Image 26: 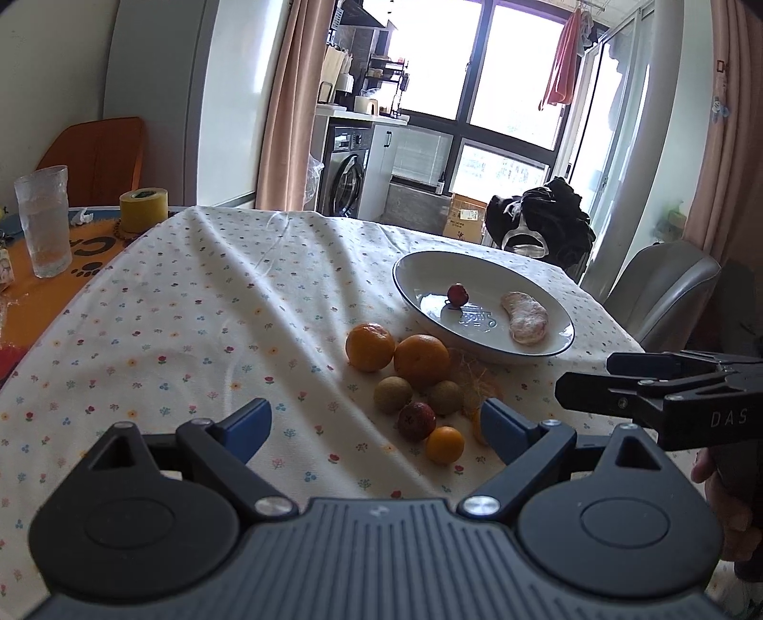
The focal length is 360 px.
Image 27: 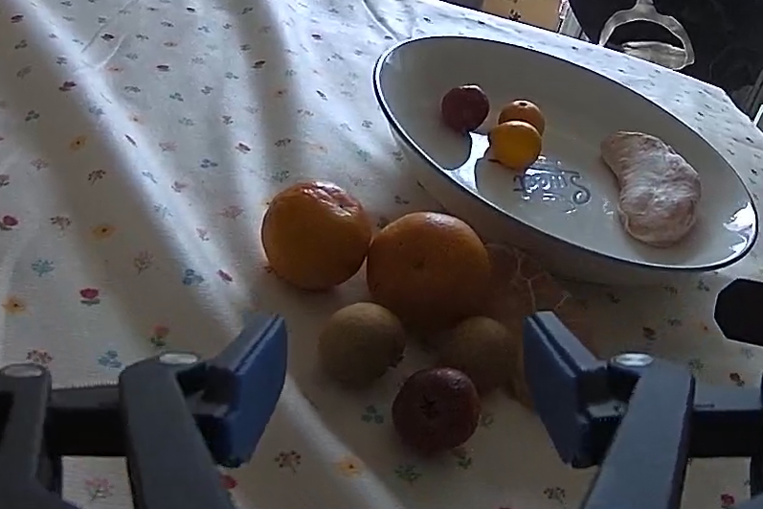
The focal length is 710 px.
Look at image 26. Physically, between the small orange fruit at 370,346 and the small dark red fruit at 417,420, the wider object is the small orange fruit.
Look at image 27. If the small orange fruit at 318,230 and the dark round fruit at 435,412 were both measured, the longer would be the small orange fruit.
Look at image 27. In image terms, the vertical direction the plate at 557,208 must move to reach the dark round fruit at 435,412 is down.
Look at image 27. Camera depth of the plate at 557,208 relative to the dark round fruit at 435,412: farther.
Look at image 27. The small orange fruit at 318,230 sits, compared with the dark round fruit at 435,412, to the left in the photo.
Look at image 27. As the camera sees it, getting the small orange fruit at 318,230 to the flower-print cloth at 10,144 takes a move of 13.7 centimetres to the left, 3.1 centimetres up and 2.4 centimetres forward.
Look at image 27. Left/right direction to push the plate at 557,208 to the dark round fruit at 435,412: left.
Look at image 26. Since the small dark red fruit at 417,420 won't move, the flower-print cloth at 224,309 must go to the right in the image to meet it.
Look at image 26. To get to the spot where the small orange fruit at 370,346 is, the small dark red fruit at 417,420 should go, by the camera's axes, 3.2 centimetres to the left, 4.5 centimetres up and 4.5 centimetres forward.
